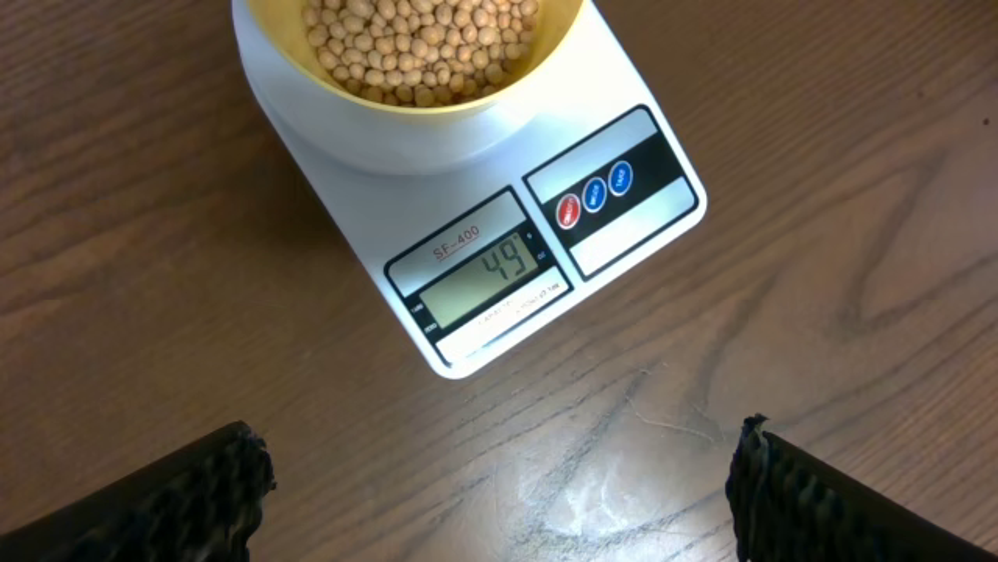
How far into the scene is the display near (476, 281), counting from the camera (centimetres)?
Maybe 22.5 centimetres.
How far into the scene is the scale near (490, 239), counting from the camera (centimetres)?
Maybe 22.5 centimetres.
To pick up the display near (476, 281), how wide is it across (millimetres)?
I'd say 18 millimetres.
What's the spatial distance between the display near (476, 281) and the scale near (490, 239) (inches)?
The distance is about 0.8 inches.
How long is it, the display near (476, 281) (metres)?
0.051 metres, roughly.
